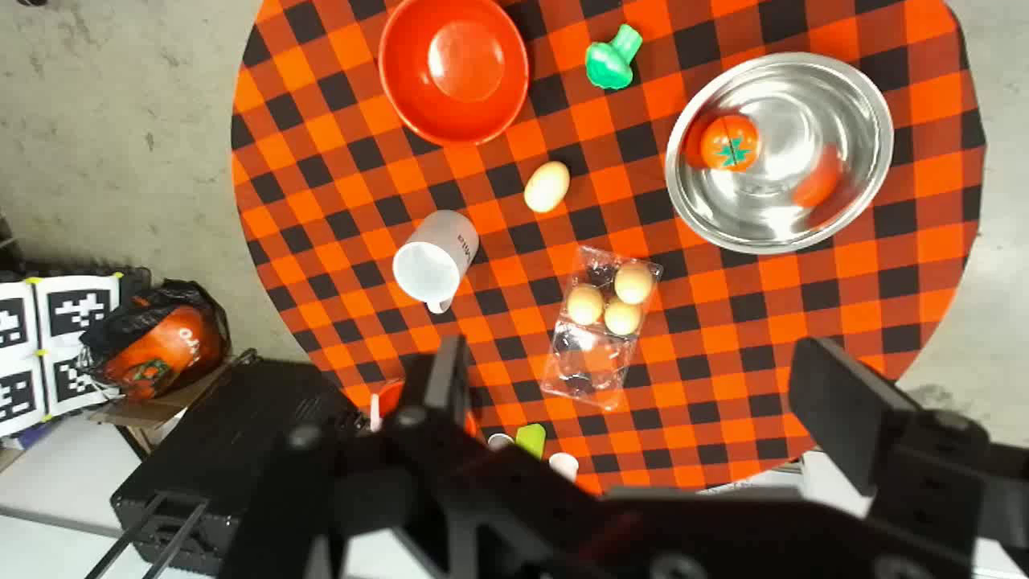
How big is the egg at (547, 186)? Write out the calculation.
True size ≈ 6.0 cm
Edge pixels: (528, 206), (566, 167)
Size in pixels = sqrt((566 - 528)^2 + (206 - 167)^2) = 54 px
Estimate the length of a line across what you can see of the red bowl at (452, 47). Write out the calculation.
True size ≈ 16.0 cm
Edge pixels: (380, 72), (527, 72)
Size in pixels = 527 - 380 = 147 px
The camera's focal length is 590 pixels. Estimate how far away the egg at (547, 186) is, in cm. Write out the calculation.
Distance = focal length * true size / size in pixels = 590 * 6.0 / 54 = 65.6 cm
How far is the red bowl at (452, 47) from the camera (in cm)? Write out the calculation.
Distance = focal length * true size / size in pixels = 590 * 16.0 / 147 = 64.2 cm
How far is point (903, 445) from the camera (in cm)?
10.3
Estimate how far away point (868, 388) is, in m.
0.129
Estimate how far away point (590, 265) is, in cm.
74.9
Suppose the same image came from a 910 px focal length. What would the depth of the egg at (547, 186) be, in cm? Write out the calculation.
Distance = focal length * true size / size in pixels = 910 * 6.0 / 54 = 101.1 cm
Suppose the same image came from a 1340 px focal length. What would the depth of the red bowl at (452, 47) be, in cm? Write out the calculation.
Distance = focal length * true size / size in pixels = 1340 * 16.0 / 147 = 145.9 cm
